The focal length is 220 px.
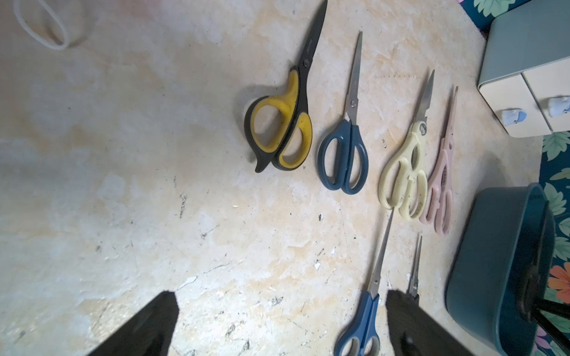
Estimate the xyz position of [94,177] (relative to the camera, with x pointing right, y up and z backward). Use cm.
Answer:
(-12.2, 0.0, -14.2)

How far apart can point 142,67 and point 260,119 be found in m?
0.091

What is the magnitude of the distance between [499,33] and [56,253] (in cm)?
62.5

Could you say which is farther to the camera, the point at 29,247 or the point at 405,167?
the point at 405,167

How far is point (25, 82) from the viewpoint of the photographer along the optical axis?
0.415 ft

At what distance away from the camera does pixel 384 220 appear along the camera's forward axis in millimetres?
273

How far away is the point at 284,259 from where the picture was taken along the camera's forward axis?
0.680ft

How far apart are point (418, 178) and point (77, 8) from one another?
36.1 cm

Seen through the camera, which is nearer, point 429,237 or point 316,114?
point 316,114

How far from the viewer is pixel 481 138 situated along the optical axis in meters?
0.390

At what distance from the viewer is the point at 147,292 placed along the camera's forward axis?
0.157 metres

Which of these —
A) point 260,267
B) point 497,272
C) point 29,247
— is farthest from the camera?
point 497,272

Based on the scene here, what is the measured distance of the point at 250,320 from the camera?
0.632ft

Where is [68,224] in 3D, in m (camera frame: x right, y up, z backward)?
(-0.134, -0.027, -0.136)

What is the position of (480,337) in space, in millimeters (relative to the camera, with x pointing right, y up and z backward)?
(264, -202, -297)

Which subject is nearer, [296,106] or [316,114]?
[296,106]

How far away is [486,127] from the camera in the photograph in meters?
0.399

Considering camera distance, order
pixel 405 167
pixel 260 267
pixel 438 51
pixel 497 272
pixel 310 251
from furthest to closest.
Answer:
pixel 438 51 → pixel 497 272 → pixel 405 167 → pixel 310 251 → pixel 260 267

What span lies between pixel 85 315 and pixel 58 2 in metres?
0.183

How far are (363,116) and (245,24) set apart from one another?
15.1 cm

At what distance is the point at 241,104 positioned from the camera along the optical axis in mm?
186

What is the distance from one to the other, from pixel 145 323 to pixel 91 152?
12.0 centimetres

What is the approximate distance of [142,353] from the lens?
0.233 feet
